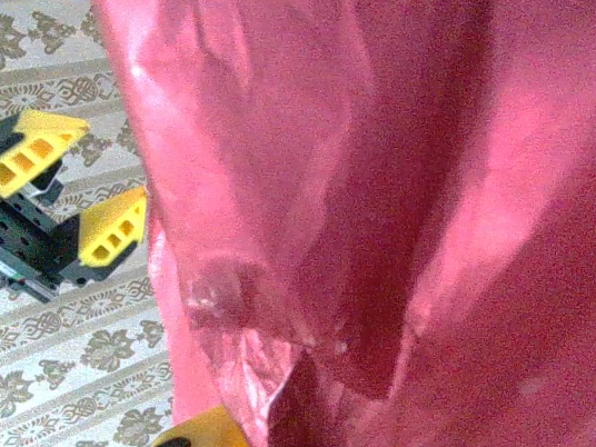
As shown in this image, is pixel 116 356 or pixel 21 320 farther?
pixel 116 356

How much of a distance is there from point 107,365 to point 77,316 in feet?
0.289

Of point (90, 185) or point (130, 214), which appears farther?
point (90, 185)

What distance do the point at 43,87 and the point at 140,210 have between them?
34.8 cm

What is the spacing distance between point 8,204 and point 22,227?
0.017m

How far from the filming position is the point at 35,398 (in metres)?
0.604

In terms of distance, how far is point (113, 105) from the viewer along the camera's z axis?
0.583 meters

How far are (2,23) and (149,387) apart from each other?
52.3 cm

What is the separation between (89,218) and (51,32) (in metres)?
0.347

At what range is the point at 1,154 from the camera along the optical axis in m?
0.248

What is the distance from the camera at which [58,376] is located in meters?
0.614

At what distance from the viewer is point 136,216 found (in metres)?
0.310

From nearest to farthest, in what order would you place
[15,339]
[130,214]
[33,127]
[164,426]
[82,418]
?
[33,127] < [130,214] < [15,339] < [82,418] < [164,426]

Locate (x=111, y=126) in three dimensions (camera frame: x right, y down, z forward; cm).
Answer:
(-24.7, -13.0, 58.7)

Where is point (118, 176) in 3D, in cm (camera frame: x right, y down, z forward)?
(-24.5, -6.5, 60.3)

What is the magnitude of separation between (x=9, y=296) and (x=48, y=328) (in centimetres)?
6.5

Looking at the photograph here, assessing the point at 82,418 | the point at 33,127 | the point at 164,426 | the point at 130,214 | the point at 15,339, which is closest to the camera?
the point at 33,127

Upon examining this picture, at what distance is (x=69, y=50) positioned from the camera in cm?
54.9

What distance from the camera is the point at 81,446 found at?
0.644 m

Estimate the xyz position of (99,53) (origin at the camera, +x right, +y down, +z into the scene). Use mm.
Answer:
(-254, -218, 564)

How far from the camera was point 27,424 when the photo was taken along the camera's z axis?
604 millimetres

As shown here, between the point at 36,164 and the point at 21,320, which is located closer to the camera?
the point at 36,164

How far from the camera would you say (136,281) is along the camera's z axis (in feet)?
2.100
